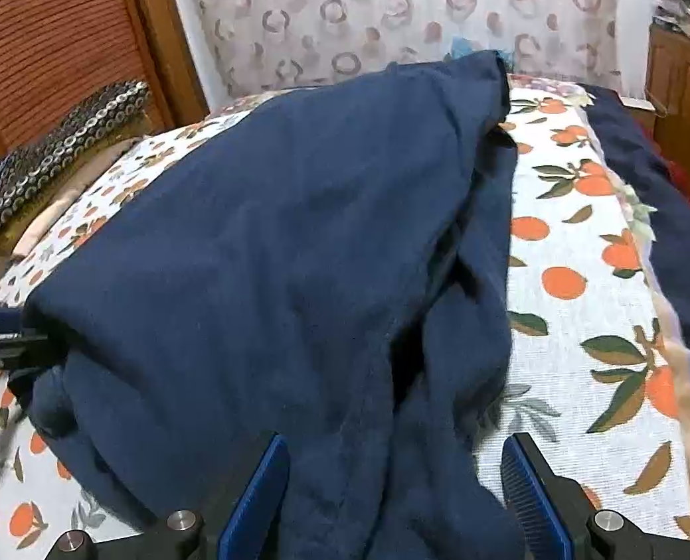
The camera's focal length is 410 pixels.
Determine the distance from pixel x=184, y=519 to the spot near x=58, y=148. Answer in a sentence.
The distance separating pixel x=184, y=519 and the spot near x=58, y=148 is roughly 50.8 centimetres.

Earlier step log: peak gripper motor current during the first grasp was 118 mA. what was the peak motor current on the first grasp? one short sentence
The peak motor current on the first grasp was 118 mA.

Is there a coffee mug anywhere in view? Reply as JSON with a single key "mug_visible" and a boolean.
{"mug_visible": false}

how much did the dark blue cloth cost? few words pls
Can't tell from a photo

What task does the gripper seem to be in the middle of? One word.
Folding

